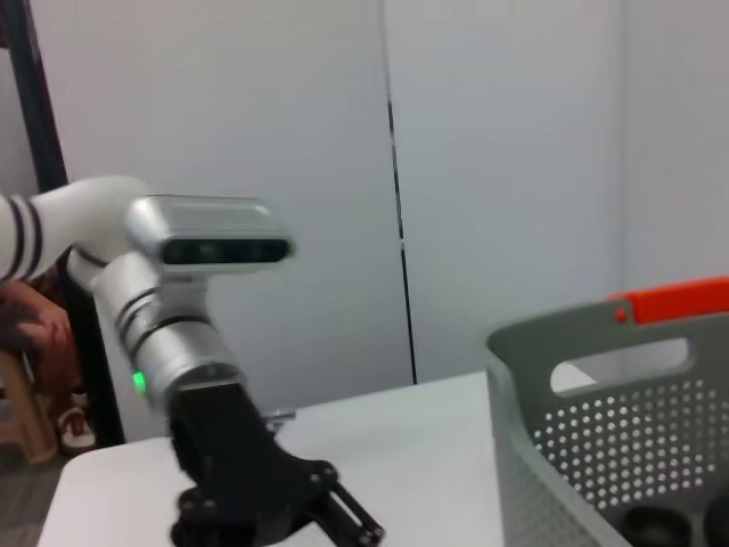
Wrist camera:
the surface at x=391, y=315 → the surface at x=572, y=195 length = 0.269 metres.
depth order the surface at x=483, y=448 vs the surface at x=391, y=315 - farther = The surface at x=391, y=315.
Euclidean the surface at x=379, y=509–the surface at x=171, y=75 = 0.514 metres.
distant one of the surface at x=379, y=509, the surface at x=171, y=75 = The surface at x=171, y=75.
distance from camera to the surface at x=703, y=439 = 0.518 metres.
depth to the surface at x=572, y=195 = 0.849 metres.
